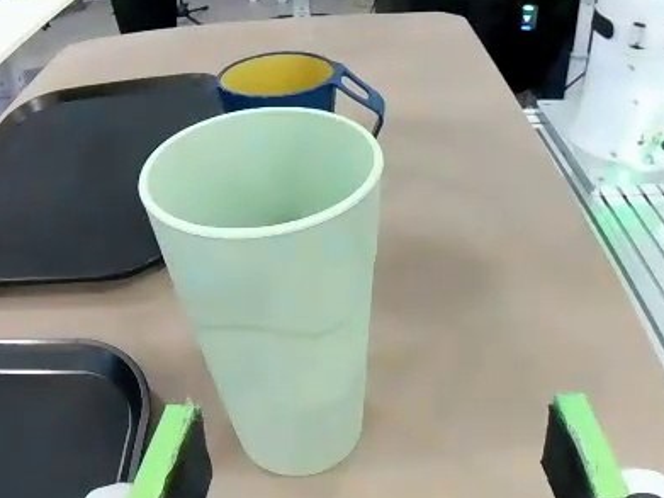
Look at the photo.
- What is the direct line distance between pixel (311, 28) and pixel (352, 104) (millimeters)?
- 259 mm
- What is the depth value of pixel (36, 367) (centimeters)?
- 35 cm
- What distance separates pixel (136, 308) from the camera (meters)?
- 0.39 m
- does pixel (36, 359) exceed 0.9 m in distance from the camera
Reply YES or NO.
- NO
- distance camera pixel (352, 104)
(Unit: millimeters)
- 612 mm
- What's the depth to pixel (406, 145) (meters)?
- 0.54 m
